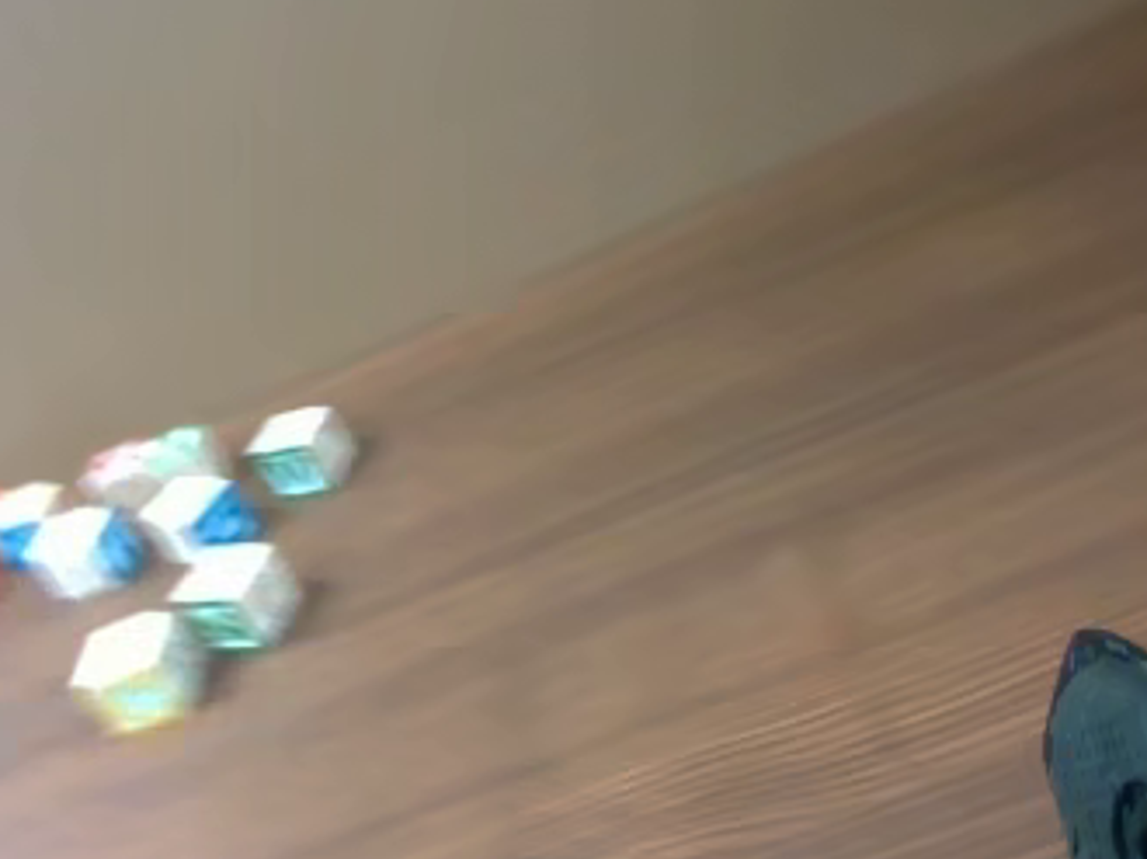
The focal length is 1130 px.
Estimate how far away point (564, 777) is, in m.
0.328
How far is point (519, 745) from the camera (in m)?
0.346
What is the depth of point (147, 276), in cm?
62.7
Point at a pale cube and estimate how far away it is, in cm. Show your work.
Pixel: (304, 446)
Edges: (248, 452), (352, 452)
Size in the image = 352 - 248 = 104 px
Real size ≈ 4.9 cm
Depth = focal length · real size / size in the image = 1130 · 4.9 / 104 = 53.2 cm
